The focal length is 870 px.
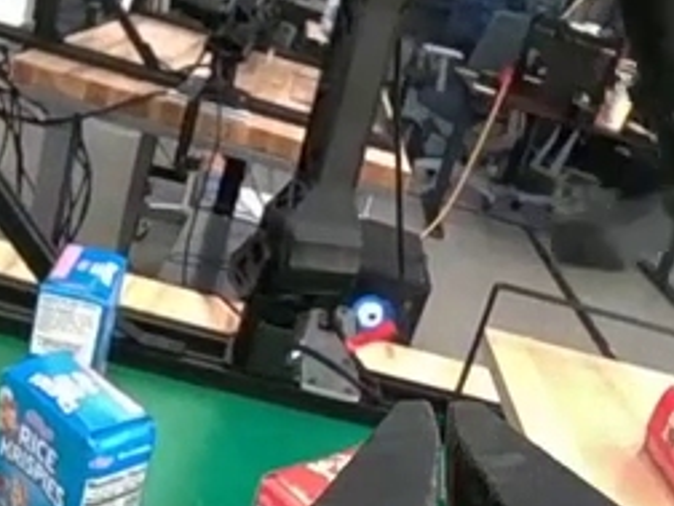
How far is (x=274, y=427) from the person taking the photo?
67.8cm

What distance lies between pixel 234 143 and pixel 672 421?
133.4 centimetres

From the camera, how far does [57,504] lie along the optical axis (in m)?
0.410

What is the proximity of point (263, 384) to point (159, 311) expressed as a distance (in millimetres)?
135

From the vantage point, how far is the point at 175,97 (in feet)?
5.637

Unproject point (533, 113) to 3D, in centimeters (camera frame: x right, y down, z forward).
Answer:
(99.6, -69.8, 439.4)

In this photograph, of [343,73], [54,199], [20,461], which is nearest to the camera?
[20,461]

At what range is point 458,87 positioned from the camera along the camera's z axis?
4374 millimetres

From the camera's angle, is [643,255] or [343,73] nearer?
[643,255]

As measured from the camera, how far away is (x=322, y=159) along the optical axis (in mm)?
661

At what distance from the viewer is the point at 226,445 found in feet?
2.089

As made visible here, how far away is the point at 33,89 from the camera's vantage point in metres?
1.735

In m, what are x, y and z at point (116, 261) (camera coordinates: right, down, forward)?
(-0.143, 0.006, 0.574)

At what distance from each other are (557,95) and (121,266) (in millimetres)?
4037

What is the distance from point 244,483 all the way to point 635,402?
0.267 m

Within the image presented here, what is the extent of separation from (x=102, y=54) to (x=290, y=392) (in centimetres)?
129.4

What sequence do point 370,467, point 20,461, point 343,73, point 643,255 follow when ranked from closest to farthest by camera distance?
point 370,467, point 643,255, point 20,461, point 343,73

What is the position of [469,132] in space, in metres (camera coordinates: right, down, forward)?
(0.677, -0.606, 4.430)

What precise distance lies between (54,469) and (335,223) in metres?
0.326

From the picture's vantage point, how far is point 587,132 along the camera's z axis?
436.1 cm

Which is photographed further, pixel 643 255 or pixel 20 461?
pixel 20 461

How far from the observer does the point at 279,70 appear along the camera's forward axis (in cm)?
216.2
